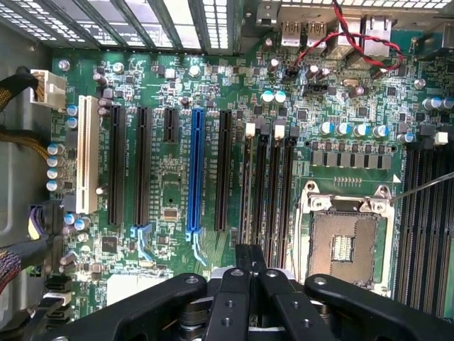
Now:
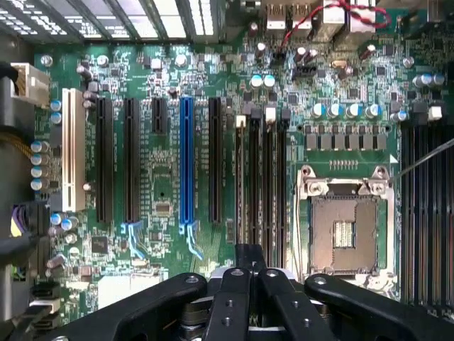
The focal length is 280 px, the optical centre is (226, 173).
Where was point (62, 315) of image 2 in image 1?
[72, 307]
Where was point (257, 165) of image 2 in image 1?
[264, 177]
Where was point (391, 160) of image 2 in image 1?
[395, 180]
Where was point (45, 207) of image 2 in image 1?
[59, 207]
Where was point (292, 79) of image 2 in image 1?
[303, 96]
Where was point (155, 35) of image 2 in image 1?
[170, 44]
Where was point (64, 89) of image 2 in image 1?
[80, 96]
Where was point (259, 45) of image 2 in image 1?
[273, 61]
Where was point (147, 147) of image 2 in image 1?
[157, 154]
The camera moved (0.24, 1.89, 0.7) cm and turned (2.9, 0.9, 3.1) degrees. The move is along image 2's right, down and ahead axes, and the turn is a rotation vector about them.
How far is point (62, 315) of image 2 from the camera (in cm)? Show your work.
Same point in image 1: (72, 307)
Lens distortion: small
Corrected for the turn = (72, 307) rotated by (-2.9, -0.9, -3.1) degrees = (70, 335)
Parallax in y = 335 − 315 = 20 px
Pixels from centre = 335 − 173 = 162 px
Depth = (focal length × move down − pixels from centre × move ahead) ÷ parallax = (280 × 1.89 − 162 × 0.7) ÷ 20 = (529.2 − 113.4) ÷ 20 = 415.8 ÷ 20 = 20.8 cm
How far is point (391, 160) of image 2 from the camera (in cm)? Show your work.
Same point in image 1: (395, 180)
Lens distortion: small
Corrected for the turn = (395, 180) rotated by (-2.9, -0.9, -3.1) degrees = (390, 185)
Parallax in y = 185 − 160 = 25 px
Pixels from centre = 185 − 173 = 12 px
Depth = (focal length × move down − pixels from centre × move ahead) ÷ parallax = (280 × 1.89 − 12 × 0.7) ÷ 25 = (529.2 − 8.4) ÷ 25 = 520.8 ÷ 25 = 20.8 cm
